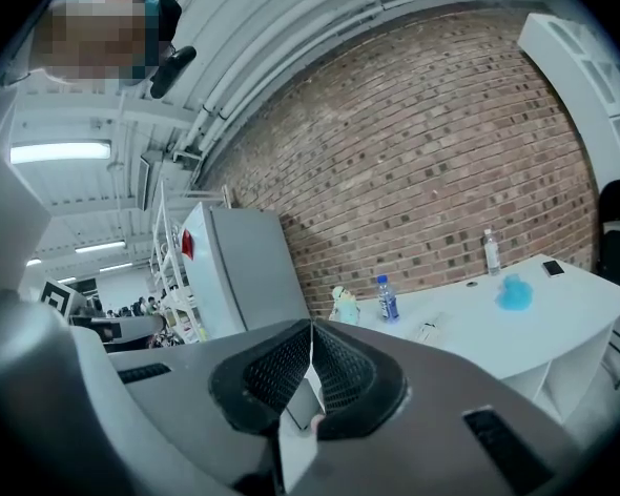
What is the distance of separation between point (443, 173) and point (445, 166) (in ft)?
0.12

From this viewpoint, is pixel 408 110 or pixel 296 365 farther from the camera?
pixel 408 110

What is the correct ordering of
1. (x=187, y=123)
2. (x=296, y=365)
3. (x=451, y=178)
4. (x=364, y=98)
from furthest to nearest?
(x=187, y=123) → (x=364, y=98) → (x=451, y=178) → (x=296, y=365)

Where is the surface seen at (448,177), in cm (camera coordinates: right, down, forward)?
(67.2, -33.8, 58.7)

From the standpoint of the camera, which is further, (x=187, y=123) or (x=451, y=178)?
(x=187, y=123)

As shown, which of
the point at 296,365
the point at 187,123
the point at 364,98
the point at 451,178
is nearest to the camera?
the point at 296,365

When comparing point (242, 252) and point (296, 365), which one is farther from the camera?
point (242, 252)

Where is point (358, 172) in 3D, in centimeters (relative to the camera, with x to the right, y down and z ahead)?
(27.6, -42.2, 82.4)

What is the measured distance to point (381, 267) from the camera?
0.85 metres

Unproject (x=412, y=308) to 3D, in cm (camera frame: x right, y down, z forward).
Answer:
(46.3, 27.9, 63.2)

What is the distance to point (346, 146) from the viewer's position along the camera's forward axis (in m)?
0.83

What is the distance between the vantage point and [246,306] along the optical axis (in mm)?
735

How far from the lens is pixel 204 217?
65.7cm

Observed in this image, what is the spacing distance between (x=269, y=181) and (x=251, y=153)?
0.38 m

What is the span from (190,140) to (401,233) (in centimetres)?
190.7

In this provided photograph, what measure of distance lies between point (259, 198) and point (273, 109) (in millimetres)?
768

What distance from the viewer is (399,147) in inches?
26.74

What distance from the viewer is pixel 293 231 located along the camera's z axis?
1137 mm

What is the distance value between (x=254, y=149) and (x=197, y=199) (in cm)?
66.2

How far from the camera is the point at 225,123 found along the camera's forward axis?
1.11 metres

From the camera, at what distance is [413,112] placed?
1.940ft

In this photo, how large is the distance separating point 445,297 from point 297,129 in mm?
1334

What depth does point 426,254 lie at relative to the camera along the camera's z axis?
0.71m
